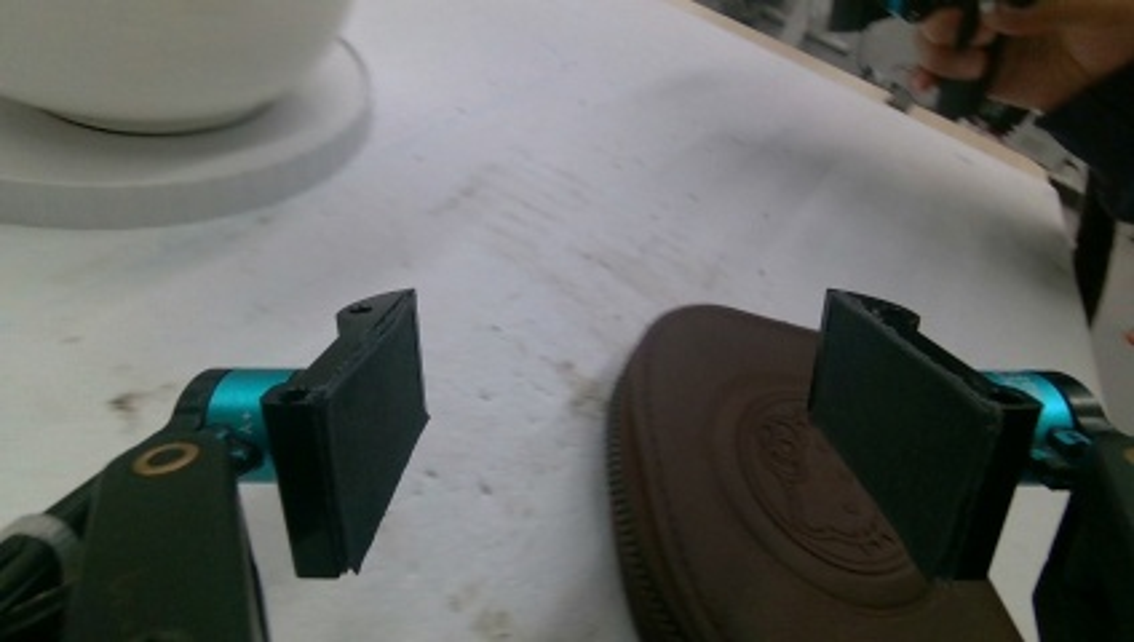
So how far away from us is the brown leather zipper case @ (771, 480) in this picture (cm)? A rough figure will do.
About 15 cm.

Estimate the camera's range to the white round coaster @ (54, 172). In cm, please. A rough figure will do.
That's 16 cm.

